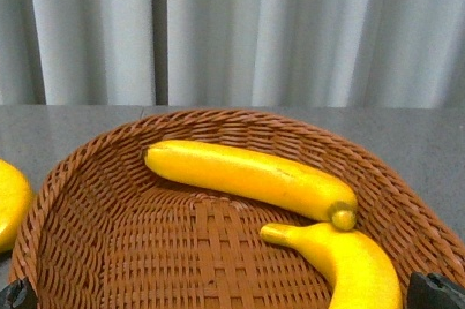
How wide do my fingers need to spread to hold the long banana @ (291, 185)?
A. 0.7 inches
B. 0.2 inches
C. 1.5 inches
D. 0.3 inches
Answer: C.
What's your best estimate of how long the long banana @ (291, 185) is?
A. 1.4 inches
B. 4.0 inches
C. 2.4 inches
D. 6.8 inches
Answer: D.
distance from camera to the long banana @ (291, 185)?
A. 13.8 inches
B. 29.3 inches
Answer: A.
